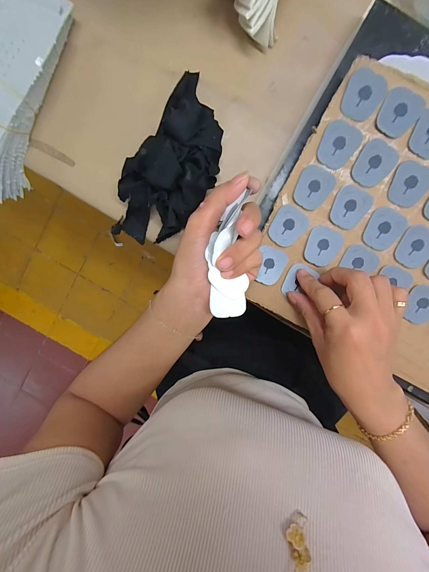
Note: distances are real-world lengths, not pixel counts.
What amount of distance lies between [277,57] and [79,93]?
0.216 meters

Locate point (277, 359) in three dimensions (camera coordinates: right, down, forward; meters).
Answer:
(0.093, 0.108, 0.398)

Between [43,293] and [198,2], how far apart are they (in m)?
1.135

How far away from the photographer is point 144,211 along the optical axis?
30.5 centimetres

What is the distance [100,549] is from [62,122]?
37.6 centimetres

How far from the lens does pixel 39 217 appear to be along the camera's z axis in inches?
42.44

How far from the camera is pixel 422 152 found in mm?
246

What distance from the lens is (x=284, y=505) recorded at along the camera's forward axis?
0.180 m

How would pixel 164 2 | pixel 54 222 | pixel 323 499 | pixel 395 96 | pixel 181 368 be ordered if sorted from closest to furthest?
pixel 323 499 → pixel 395 96 → pixel 164 2 → pixel 181 368 → pixel 54 222

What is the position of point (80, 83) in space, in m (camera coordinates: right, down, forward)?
(-0.146, -0.220, 0.295)

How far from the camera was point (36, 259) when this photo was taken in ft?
3.584

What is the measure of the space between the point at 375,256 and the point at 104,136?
0.319 m

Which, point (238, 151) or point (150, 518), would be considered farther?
point (238, 151)

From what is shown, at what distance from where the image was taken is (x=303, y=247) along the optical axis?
0.280m

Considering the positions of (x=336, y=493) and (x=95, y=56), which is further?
(x=95, y=56)

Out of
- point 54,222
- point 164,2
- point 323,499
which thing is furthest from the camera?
point 54,222

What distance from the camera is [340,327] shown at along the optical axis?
0.229m

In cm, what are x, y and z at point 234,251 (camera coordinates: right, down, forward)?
(1.6, -2.8, 22.0)

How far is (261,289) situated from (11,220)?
44.50 inches

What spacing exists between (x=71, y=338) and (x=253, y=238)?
1.170 meters

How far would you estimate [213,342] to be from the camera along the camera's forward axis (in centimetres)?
40.4

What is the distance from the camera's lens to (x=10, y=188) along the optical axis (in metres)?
0.322

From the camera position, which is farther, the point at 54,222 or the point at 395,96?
the point at 54,222
